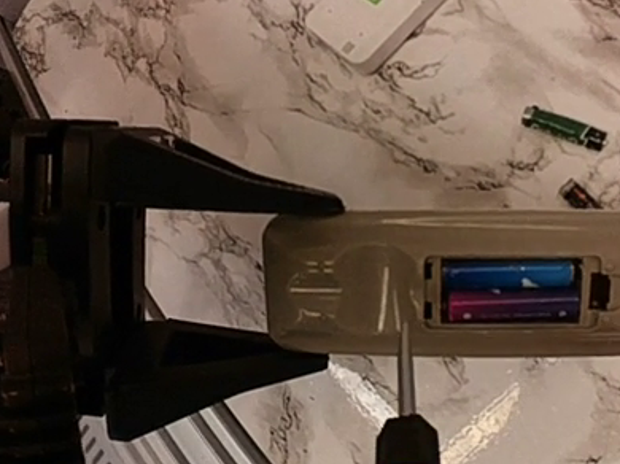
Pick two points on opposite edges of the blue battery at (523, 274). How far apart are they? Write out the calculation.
Actual size ≈ 4.2 cm
Edges: (442, 274), (576, 274)
Apparent size = 576 - 442 = 134 px
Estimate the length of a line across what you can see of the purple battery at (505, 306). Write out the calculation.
Actual size ≈ 4.2 cm
Edges: (447, 307), (579, 305)
Apparent size = sqrt((579 - 447)^2 + (307 - 305)^2) = 132 px
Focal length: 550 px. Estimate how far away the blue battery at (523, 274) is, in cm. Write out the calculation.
Depth = focal length * actual size / apparent size = 550 * 4.2 / 134 = 17.2 cm
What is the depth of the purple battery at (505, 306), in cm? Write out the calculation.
Depth = focal length * actual size / apparent size = 550 * 4.2 / 132 = 17.5 cm
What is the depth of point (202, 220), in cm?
32.3
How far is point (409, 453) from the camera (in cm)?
9.9
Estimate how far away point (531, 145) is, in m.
0.266
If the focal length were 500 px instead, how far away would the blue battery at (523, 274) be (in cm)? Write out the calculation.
Depth = focal length * actual size / apparent size = 500 * 4.2 / 134 = 15.7 cm
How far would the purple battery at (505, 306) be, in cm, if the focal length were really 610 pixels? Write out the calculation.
Depth = focal length * actual size / apparent size = 610 * 4.2 / 132 = 19.4 cm
